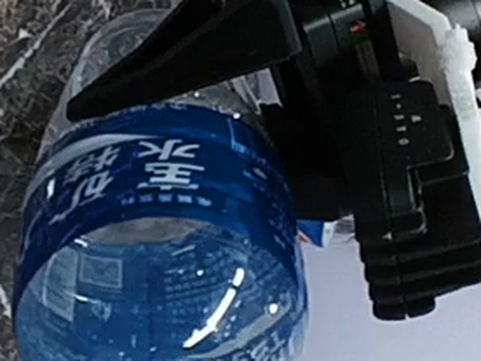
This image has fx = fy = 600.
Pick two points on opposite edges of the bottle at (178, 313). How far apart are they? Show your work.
Real size ≈ 6.2 cm
Endpoints: (14, 313), (305, 313)
Apparent size = 305 - 14 = 291 px
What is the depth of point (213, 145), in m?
0.138
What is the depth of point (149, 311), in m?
0.113
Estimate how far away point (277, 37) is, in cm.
15.6
